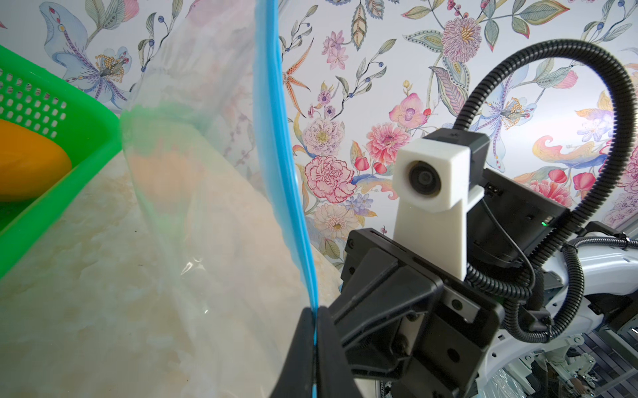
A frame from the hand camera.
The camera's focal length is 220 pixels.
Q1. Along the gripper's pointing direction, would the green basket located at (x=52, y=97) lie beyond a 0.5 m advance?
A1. no

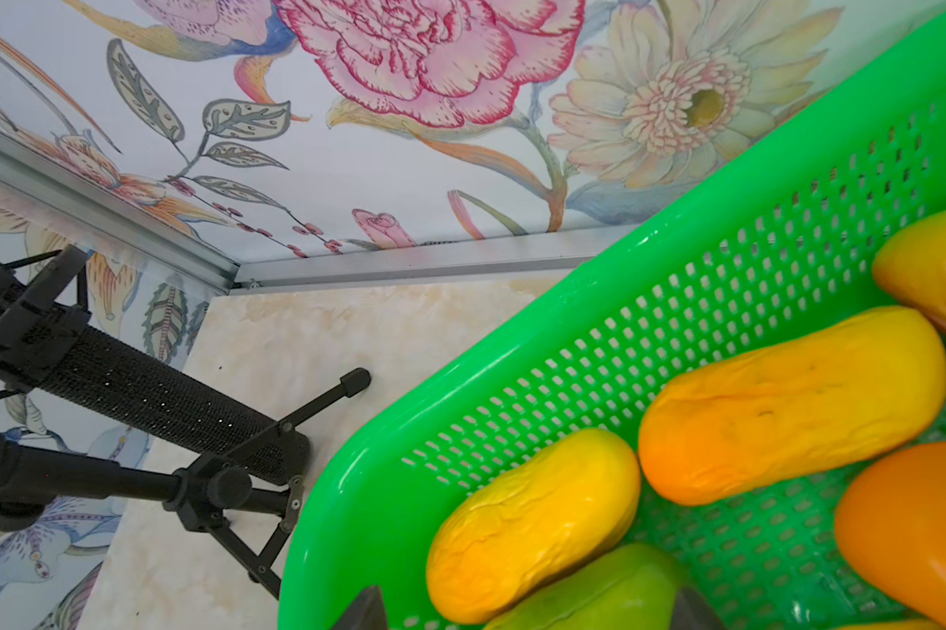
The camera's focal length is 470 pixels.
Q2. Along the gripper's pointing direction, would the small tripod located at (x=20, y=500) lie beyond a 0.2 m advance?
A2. no

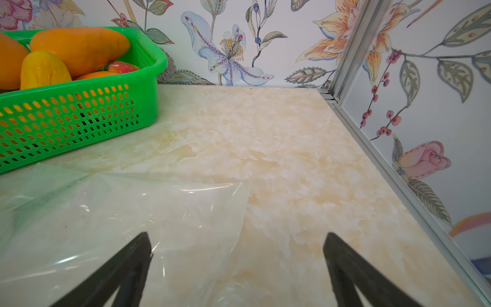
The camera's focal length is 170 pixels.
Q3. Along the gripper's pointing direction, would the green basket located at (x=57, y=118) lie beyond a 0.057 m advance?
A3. yes

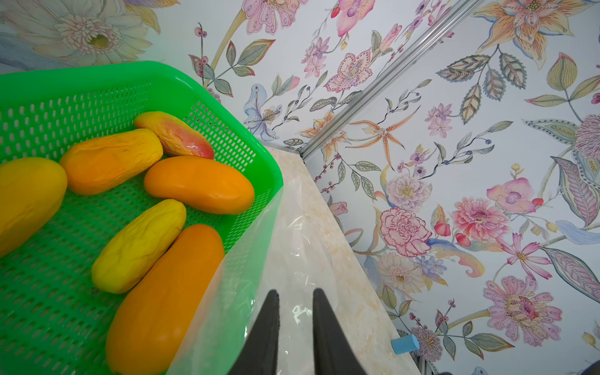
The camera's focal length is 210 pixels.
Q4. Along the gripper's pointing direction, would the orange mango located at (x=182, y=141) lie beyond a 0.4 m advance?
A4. no

